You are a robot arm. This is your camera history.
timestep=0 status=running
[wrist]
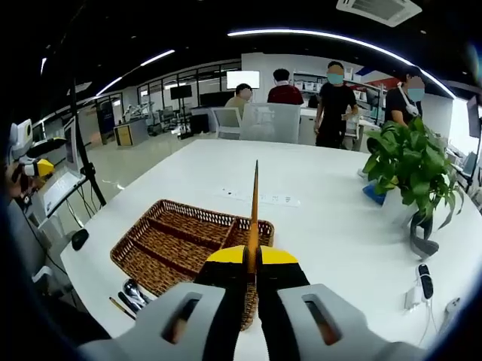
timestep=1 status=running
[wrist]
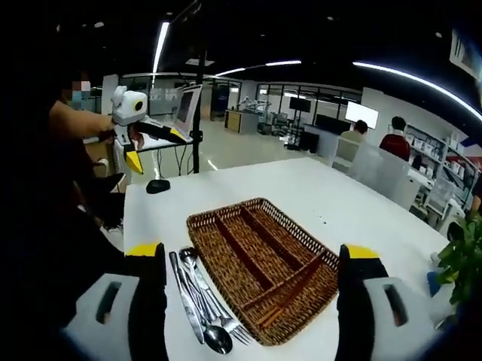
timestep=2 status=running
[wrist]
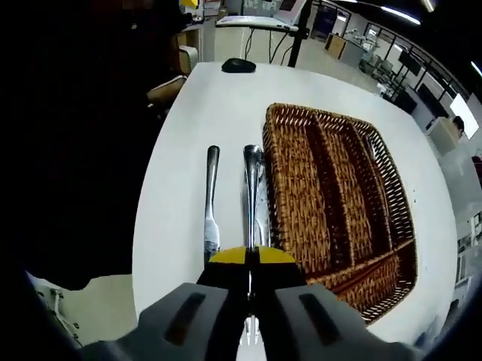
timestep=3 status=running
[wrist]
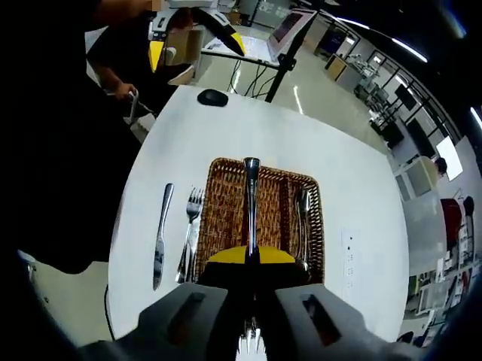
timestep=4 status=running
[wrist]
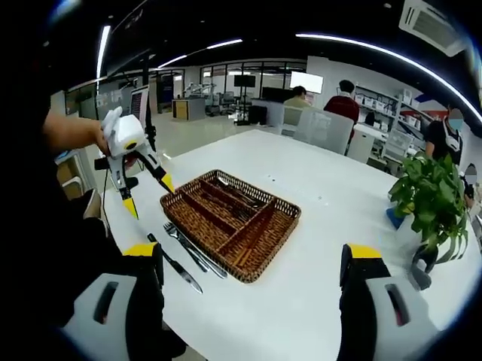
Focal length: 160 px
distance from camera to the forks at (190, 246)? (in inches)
14

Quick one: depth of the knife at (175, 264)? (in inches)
12

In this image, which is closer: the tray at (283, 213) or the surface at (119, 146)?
surface at (119, 146)

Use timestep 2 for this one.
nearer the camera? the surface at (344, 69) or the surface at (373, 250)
surface at (373, 250)

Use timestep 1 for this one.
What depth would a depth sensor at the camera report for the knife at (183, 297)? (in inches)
9

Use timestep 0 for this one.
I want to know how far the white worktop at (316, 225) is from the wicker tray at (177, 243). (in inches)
15

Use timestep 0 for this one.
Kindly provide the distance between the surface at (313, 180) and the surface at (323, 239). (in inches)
12

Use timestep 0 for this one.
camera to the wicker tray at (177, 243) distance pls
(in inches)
14

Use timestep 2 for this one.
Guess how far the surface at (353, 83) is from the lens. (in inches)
94

